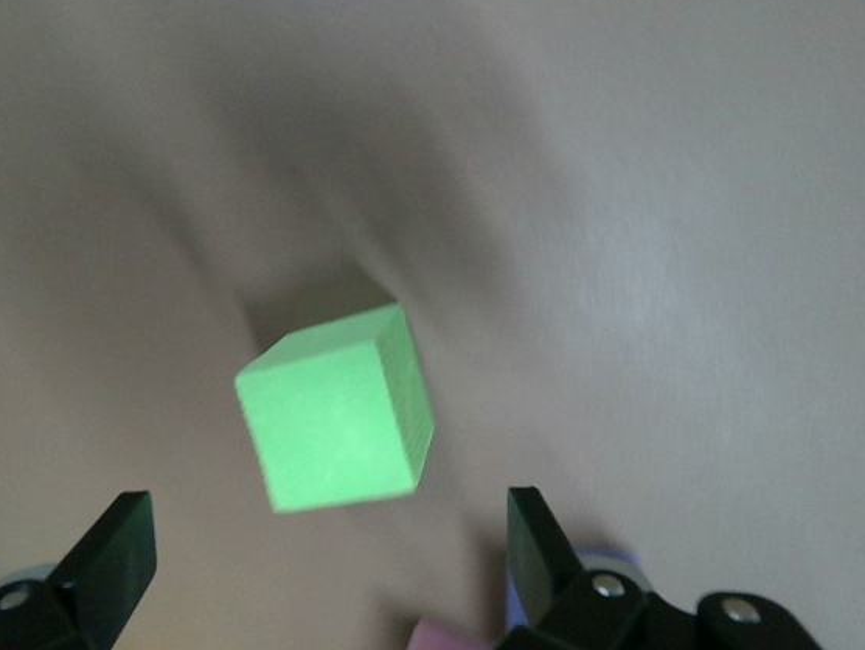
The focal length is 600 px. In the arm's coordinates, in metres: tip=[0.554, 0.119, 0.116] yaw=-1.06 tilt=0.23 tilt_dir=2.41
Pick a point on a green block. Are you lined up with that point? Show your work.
Green block: pixel (334, 408)
Spot straight below the gripper: (375, 413)
Error right in the picture ≈ -0.016 m
Error up in the picture ≈ 0.001 m
Picture right, in the arm's axes = (cos(yaw), sin(yaw)) = (cos(-1.06), sin(-1.06)) = (0.489, -0.872)
Picture up, in the arm's axes = (-sin(yaw), cos(yaw)) = (0.872, 0.489)
Move = error right × picture right + error up × picture up = -0.016 × (0.489, -0.872) + 0.001 × (0.872, 0.489) = (-0.007, 0.014) m
Target = tip + move = (0.554, 0.119) + (-0.007, 0.014) = (0.547, 0.133) m
Length of the move = √((-0.007)² + 0.014²) = 0.016 m
Lined up (within 0.02 m)? 0.016 < 0.02, so yes
